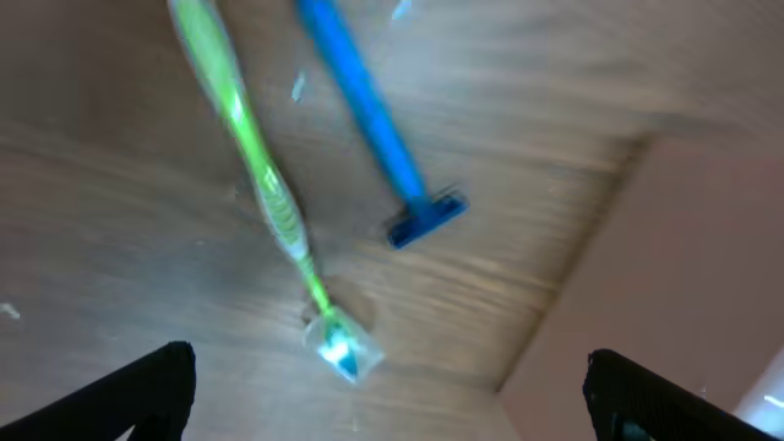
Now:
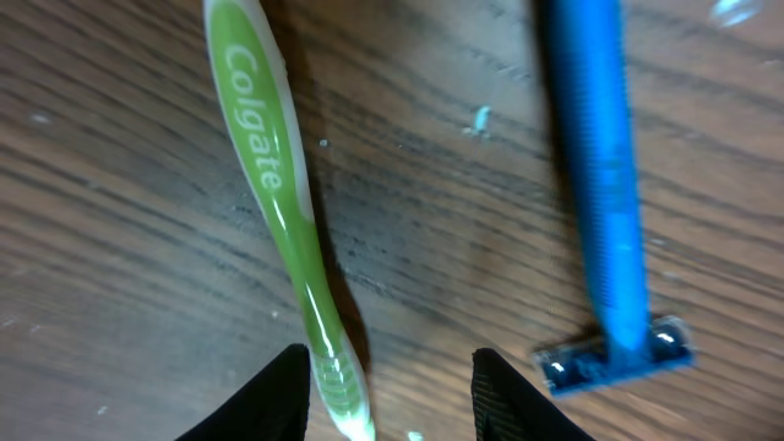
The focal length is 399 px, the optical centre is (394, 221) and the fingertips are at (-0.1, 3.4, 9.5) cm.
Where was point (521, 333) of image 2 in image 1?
[370, 218]
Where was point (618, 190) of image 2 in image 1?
[368, 105]
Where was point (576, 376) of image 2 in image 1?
[403, 236]
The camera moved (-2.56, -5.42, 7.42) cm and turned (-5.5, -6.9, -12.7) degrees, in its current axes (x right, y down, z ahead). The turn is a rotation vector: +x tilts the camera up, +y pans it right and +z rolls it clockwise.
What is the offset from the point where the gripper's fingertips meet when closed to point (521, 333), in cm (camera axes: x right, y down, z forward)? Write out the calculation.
Same point in image 1: (370, 218)
Lens distortion: small
With the camera's turn undone = (370, 218) rotated by (5.5, 6.9, 12.7) degrees = (423, 180)
Shift in y = 180 - 333 = -153 px
Pixels from centre = 180 - 221 = -41 px
Depth = (focal length · move down - pixels from centre · move ahead) / shift = (399 · (-5.42) - (-41) · 7.42) / (-153) = (-2162.58 - (-304.22)) / (-153) = -1858.36 / (-153) = 12.1 cm
Right of the camera = (x - centre x) · depth / focal length = (521 - 394) · 12.1 / 399 = 3.9 cm
Down from the camera = (y - centre y) · depth / focal length = (333 - 221) · 12.1 / 399 = 3.4 cm
Offset = (right, down, depth) - fingertips = (3.9, 3.4, 12.1) - (-0.1, 3.4, 9.5) = (4.0, 0.0, 2.6) cm
Between the fingers? no
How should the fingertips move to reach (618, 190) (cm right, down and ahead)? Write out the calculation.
Same point in image 1: (368, 105)
Lens distortion: small
With the camera's turn undone = (368, 105) rotated by (5.5, 6.9, 12.7) degrees = (447, 64)
Shift in x = 447 - 618 = -171 px
Pixels from centre = 447 - 394 = 53 px
Depth = (focal length · move right - pixels from centre · move ahead) / shift = (399 · (-2.56) - 53 · 7.42) / (-171) = (-1021.44 - 393.26) / (-171) = -1414.7 / (-171) = 8.3 cm
Right of the camera = (x - centre x) · depth / focal length = (618 - 394) · 8.3 / 399 = 4.7 cm
Down from the camera = (y - centre y) · depth / focal length = (190 - 221) · 8.3 / 399 = -0.6 cm
Offset = (right, down, depth) - fingertips = (4.7, -0.6, 8.3) - (-0.1, 3.4, 9.5) = (4.8, -4.0, -1.2) cm
Between the fingers? no
